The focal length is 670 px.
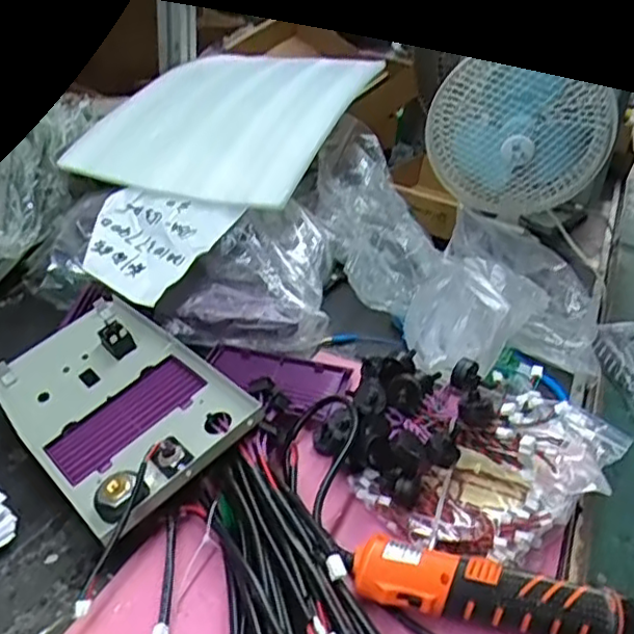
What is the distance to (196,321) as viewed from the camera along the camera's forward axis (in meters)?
0.72

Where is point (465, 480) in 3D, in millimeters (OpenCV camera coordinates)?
(121, 134, 550)

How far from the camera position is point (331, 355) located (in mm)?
731

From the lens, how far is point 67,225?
783mm

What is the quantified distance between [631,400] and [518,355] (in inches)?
4.87

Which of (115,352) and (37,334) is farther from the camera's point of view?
(37,334)

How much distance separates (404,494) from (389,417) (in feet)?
0.24

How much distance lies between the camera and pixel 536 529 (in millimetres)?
509

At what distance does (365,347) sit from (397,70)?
62.3 cm

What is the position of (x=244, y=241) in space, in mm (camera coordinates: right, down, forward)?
(-77, -81, 722)

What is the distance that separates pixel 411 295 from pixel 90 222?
1.231 feet

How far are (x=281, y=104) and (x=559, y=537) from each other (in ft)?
2.00

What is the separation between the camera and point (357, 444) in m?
0.56

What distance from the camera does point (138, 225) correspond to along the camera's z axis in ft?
2.43

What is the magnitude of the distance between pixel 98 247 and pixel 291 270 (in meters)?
0.21

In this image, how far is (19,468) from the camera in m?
0.56

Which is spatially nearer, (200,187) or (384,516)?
(384,516)

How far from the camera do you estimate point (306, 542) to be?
1.565 ft

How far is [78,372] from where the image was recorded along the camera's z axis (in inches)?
24.49

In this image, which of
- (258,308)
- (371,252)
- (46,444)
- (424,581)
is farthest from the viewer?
(371,252)

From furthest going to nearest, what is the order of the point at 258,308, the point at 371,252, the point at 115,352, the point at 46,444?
the point at 371,252, the point at 258,308, the point at 115,352, the point at 46,444

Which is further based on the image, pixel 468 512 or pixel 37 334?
pixel 37 334

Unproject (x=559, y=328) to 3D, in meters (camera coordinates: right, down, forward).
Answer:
(0.288, 0.014, 0.800)
